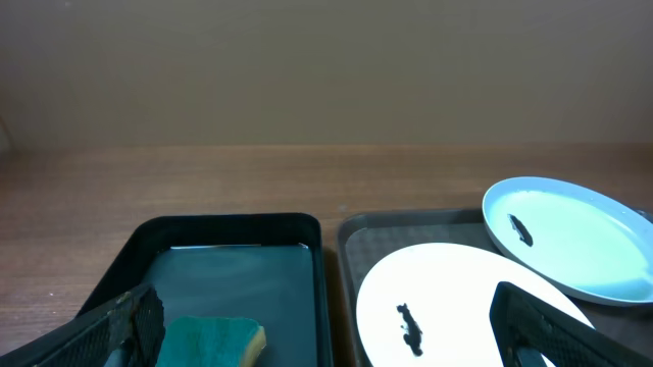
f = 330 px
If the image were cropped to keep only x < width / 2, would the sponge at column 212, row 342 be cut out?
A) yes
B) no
B) no
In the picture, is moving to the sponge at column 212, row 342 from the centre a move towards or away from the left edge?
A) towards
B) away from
A) towards
